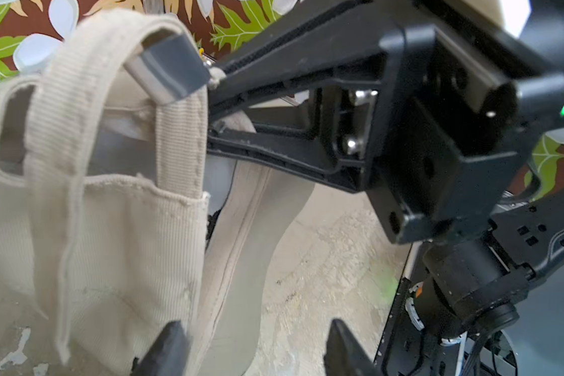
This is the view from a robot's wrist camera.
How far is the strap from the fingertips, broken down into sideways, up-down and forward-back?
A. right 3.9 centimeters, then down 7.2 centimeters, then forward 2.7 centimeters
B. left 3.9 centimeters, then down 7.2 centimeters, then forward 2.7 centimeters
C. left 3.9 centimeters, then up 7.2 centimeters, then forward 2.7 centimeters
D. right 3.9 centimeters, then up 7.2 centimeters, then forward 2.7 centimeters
C

